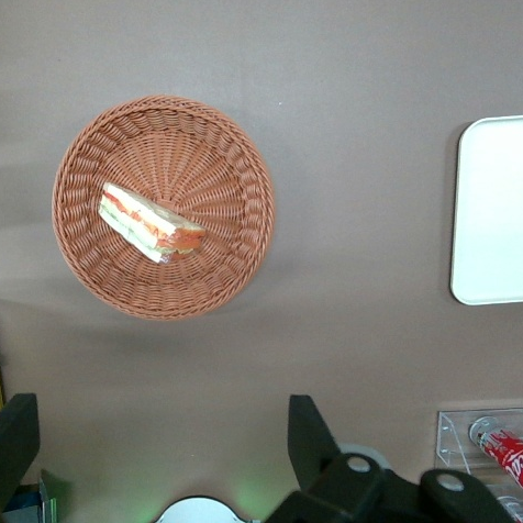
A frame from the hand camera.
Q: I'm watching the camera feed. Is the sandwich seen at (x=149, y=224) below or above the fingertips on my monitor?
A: In the camera image, the sandwich seen at (x=149, y=224) is above the fingertips.
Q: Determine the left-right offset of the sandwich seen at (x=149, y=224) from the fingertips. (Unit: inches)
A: 1.7 in to the left, more or less.
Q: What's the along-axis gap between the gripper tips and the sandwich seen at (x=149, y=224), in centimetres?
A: About 36.1 cm along the axis.
